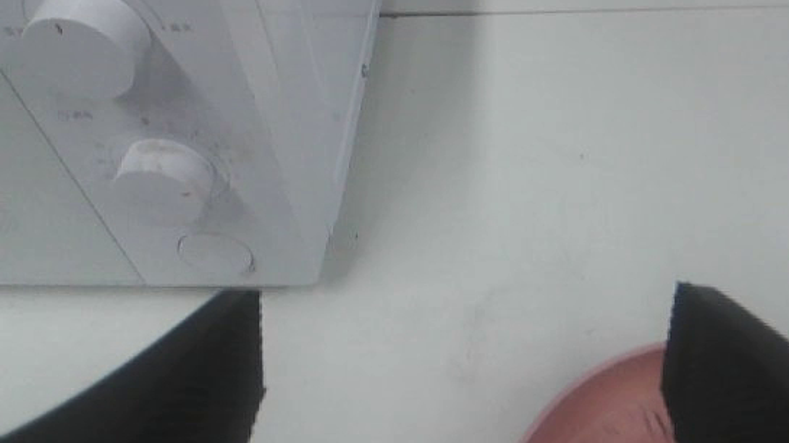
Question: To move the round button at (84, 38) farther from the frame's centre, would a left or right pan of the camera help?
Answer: right

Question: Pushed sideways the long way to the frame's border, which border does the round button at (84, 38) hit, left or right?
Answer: right

